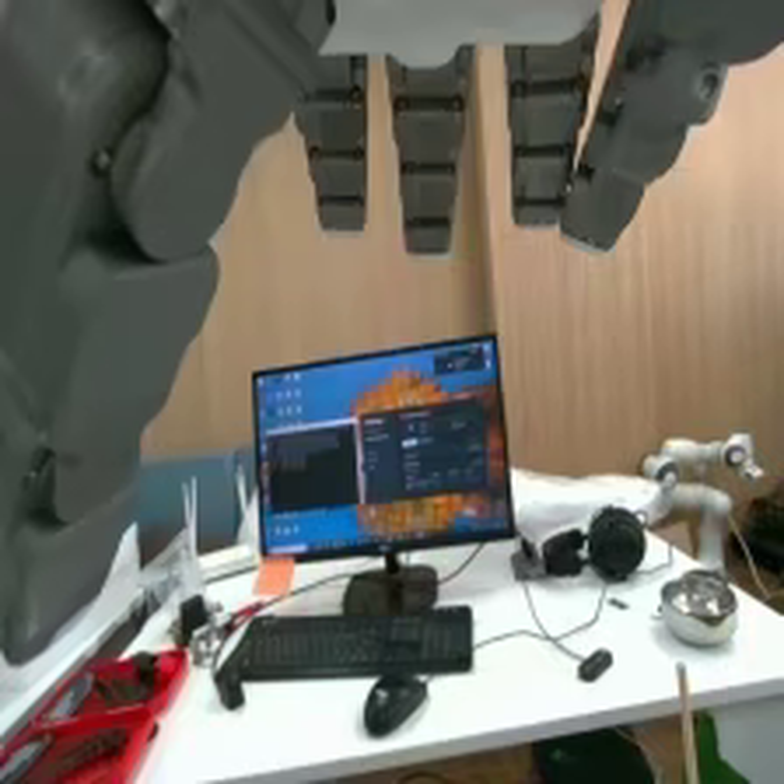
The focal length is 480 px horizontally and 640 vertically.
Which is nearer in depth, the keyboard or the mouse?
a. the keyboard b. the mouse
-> b
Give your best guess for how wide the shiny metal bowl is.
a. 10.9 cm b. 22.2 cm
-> a
